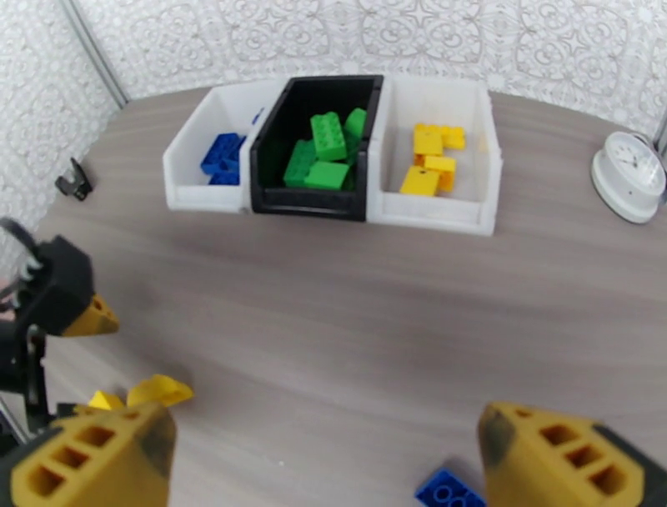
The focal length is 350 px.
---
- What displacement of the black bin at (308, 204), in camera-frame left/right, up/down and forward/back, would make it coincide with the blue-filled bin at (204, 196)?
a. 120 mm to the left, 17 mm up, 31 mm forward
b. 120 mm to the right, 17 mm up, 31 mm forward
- a
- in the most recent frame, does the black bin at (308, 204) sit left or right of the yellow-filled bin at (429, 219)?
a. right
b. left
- b
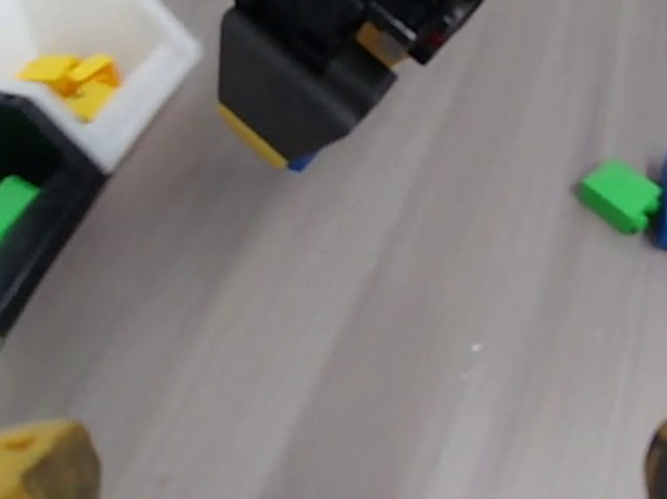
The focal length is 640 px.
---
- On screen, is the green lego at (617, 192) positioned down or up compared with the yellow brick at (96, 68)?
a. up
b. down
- b
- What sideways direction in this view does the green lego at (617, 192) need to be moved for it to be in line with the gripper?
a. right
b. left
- b
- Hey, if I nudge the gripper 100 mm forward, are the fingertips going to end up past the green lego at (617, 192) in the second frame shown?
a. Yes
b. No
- b
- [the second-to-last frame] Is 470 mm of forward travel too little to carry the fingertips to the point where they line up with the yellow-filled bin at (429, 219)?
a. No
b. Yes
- a
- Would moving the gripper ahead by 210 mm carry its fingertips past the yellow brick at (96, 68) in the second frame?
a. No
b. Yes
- a
